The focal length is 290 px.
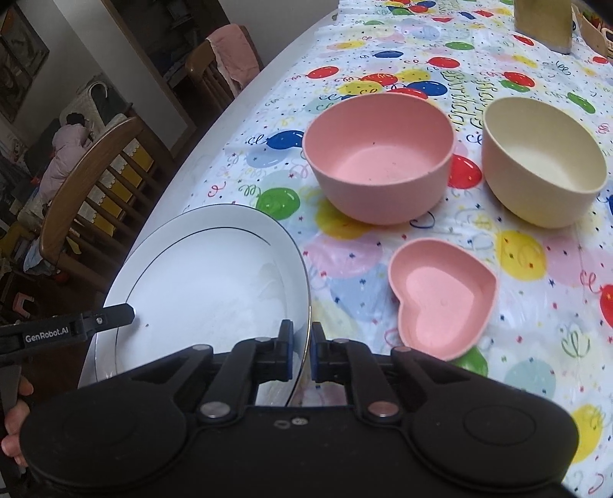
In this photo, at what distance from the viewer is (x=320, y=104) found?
0.311 meters

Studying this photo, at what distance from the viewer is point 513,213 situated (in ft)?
0.559

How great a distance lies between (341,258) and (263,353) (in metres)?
0.119

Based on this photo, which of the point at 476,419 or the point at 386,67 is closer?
the point at 476,419

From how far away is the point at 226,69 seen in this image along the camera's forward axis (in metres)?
0.827

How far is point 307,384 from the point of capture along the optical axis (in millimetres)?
166

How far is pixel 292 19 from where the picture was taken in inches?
29.89

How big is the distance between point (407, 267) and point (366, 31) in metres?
0.504

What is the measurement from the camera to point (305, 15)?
28.62 inches

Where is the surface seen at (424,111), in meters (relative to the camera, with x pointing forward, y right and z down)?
(0.182, 0.095, -0.114)

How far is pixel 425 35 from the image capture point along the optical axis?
35.0cm

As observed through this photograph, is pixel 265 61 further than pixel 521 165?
Yes

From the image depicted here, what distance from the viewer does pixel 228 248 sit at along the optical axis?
205mm

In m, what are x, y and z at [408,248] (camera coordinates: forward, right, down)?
(0.168, 0.066, -0.008)

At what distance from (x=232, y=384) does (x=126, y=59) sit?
2123mm

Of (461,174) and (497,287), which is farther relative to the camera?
(461,174)

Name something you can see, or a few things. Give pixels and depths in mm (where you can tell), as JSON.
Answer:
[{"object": "cream bowl", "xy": [544, 161]}, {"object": "pink heart-shaped dish", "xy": [444, 295], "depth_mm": 161}, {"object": "round pink bowl", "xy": [377, 157], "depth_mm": 229}]

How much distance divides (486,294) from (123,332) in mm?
274
